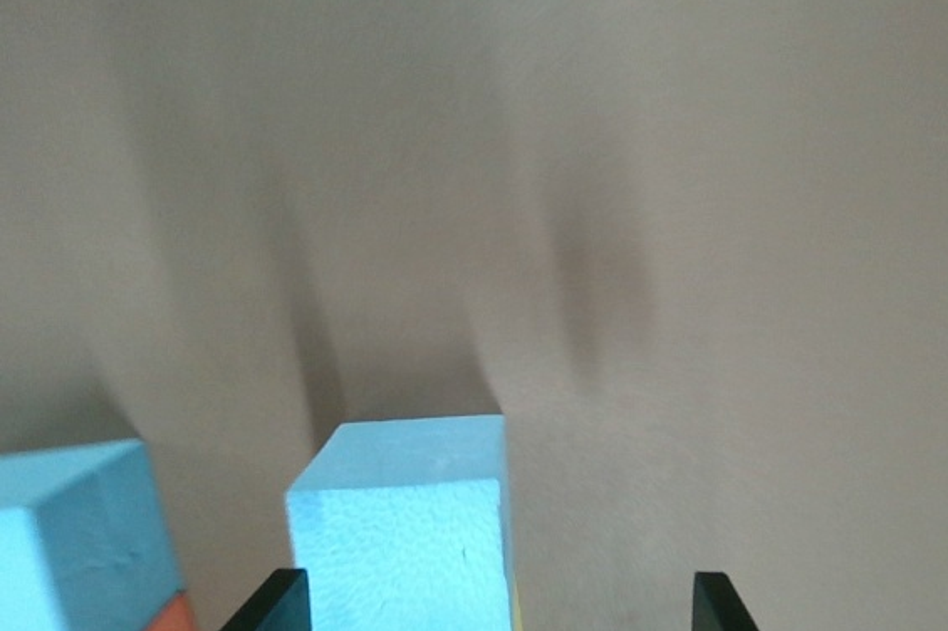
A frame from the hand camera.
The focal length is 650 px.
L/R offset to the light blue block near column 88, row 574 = left: 12.8 cm
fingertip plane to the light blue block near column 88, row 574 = 3.2 cm
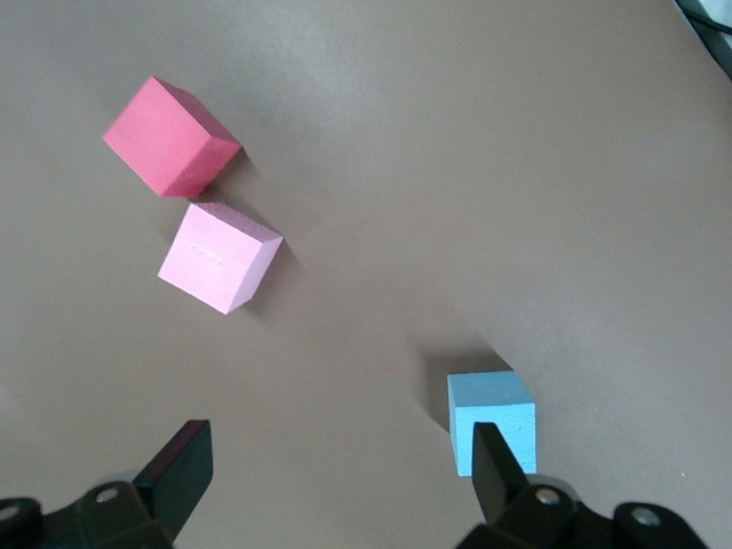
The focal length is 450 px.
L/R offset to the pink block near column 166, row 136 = left: 13.5 cm
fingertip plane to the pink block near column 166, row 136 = 16.3 cm
